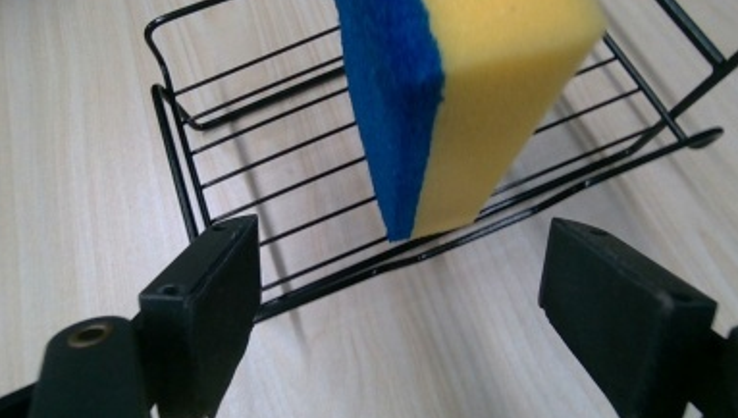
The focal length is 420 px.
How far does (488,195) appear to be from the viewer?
133mm

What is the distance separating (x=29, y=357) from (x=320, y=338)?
0.473 ft

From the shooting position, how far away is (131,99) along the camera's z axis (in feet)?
0.800

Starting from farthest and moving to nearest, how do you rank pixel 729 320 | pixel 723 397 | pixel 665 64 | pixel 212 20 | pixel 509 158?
pixel 212 20
pixel 665 64
pixel 729 320
pixel 509 158
pixel 723 397

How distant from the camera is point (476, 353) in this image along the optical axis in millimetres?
182

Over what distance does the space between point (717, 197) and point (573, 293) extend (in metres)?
0.160

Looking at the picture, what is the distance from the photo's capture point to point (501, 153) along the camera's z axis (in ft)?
0.333

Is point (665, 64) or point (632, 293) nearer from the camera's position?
point (632, 293)

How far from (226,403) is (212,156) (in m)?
0.124

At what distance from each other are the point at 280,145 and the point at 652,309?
189mm

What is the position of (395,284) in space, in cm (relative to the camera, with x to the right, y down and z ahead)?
(1.2, 3.5, 19.5)

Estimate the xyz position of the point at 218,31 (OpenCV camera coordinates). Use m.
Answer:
(-0.092, -0.109, 0.254)

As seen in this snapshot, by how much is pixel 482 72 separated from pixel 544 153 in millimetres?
159

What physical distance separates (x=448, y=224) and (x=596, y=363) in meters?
0.079

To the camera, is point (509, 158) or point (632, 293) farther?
point (509, 158)

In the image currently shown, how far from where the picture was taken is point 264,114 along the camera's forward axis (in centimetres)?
23.1

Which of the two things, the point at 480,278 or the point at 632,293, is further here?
the point at 480,278

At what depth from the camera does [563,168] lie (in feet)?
0.678

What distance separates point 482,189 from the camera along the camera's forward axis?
125 millimetres

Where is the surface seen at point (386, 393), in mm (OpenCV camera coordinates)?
(7, 80, 180)

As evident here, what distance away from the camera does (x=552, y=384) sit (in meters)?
0.176

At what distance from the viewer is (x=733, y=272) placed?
185 mm

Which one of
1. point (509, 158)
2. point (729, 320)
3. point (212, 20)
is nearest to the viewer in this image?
point (509, 158)
